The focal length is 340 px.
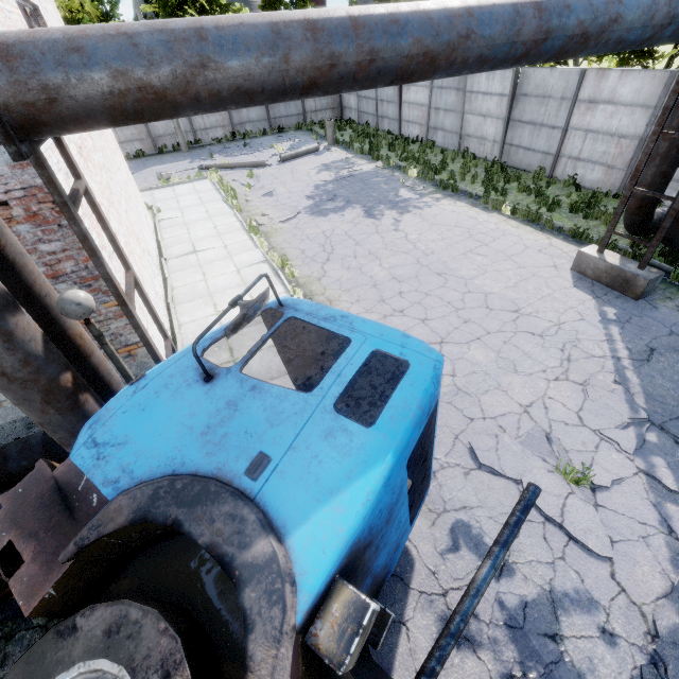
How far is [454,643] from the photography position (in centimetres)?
258

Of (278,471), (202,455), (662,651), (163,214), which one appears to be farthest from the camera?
(163,214)

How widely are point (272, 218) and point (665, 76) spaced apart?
13473mm

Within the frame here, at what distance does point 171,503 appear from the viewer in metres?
2.15

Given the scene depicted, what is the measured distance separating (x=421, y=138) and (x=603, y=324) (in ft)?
58.5

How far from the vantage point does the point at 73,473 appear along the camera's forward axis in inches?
97.4

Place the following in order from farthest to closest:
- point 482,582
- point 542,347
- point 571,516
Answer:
point 542,347, point 571,516, point 482,582

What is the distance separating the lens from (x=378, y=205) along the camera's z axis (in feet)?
45.4

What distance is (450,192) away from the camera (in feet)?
46.8

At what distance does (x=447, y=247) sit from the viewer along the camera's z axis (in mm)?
10742

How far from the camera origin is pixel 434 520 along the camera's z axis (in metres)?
4.81

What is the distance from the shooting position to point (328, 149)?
69.7ft

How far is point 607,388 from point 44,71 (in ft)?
27.3

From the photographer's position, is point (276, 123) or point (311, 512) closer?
point (311, 512)

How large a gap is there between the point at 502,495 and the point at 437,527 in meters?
1.11

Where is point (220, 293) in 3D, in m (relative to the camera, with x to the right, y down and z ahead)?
(-3.40, -1.31, 9.67)

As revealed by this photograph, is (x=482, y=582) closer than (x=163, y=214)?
Yes

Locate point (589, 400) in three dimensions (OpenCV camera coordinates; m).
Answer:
(4.48, 1.09, 6.09)

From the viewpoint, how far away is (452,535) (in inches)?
183

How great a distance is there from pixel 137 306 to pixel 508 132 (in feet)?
57.0

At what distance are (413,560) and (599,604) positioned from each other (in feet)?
7.08

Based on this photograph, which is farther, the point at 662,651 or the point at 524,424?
the point at 524,424

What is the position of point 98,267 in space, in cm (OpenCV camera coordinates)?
(-214, -63, 301)
